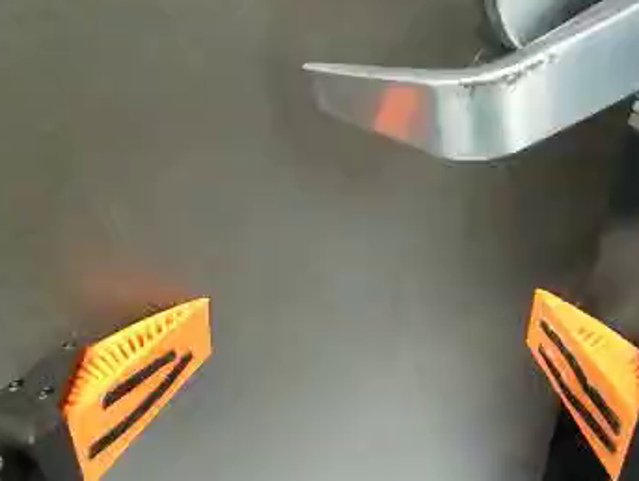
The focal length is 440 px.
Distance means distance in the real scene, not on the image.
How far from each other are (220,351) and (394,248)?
127 mm

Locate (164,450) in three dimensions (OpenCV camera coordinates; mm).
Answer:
(-93, 126, 291)

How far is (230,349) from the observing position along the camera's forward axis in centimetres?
27.9

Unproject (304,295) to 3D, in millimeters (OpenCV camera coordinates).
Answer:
(-9, 34, 287)

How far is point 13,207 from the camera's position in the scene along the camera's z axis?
18.8 centimetres

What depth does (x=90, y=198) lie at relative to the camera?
199 millimetres

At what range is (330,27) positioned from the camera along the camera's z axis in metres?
0.21

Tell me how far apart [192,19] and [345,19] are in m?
0.07

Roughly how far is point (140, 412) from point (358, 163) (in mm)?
164

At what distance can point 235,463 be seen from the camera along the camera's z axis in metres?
0.33

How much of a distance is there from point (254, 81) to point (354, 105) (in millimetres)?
53

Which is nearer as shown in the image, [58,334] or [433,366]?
[58,334]

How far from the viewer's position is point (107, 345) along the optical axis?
0.15 m

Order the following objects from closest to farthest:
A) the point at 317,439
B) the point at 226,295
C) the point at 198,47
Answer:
the point at 198,47
the point at 226,295
the point at 317,439

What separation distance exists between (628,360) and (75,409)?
157 millimetres

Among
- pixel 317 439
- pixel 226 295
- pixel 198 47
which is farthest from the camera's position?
pixel 317 439

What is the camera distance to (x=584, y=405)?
14.1 cm

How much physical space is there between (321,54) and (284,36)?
0.02 metres

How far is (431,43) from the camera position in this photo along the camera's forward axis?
0.793ft

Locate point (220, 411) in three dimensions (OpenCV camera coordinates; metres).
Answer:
(-0.062, 0.106, 0.299)

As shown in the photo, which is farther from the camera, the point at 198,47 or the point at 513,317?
the point at 513,317

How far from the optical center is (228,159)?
0.721 ft

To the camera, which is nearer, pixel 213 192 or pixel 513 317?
pixel 213 192
